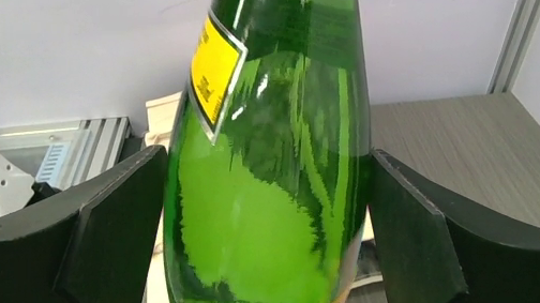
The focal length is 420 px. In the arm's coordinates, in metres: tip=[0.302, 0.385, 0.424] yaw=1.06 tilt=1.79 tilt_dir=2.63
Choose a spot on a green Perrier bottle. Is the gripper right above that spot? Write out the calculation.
Green Perrier bottle: at (265, 205)
Going straight down, the gripper lands at: (264, 158)
Error right in the picture ≈ 0.001 m
Error up in the picture ≈ -0.031 m
Picture right, in the arm's axes = (cos(yaw), sin(yaw)) = (cos(1.06), sin(1.06)) = (0.489, 0.872)
Picture up, in the arm's axes = (-sin(yaw), cos(yaw)) = (-0.872, 0.489)
Move = error right · picture right + error up · picture up = 0.001 · (0.489, 0.872) + (-0.031) · (-0.872, 0.489) = (0.028, -0.014) m
Target = tip + move = (0.302, 0.385) + (0.028, -0.014) = (0.330, 0.371) m
Distance to move = √(0.028² + (-0.014)²) = 0.031 m
Lined up (within 0.02 m)? 0.031 ≥ 0.02, so no
